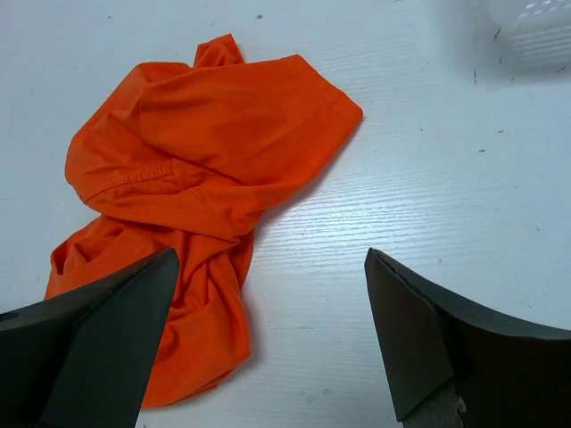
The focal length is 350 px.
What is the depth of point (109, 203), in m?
0.308
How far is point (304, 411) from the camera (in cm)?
28.1
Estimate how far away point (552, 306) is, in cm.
25.2
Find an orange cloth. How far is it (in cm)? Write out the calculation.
Location: (181, 160)
Edges: (67, 158), (253, 246)
Span in pixels = √((253 - 67)² + (246 - 158)²) = 206 px
Actual span ≈ 20.1 cm
Depth = focal length × actual span / span in pixels = 350 × 20.1 / 206 = 34.2 cm
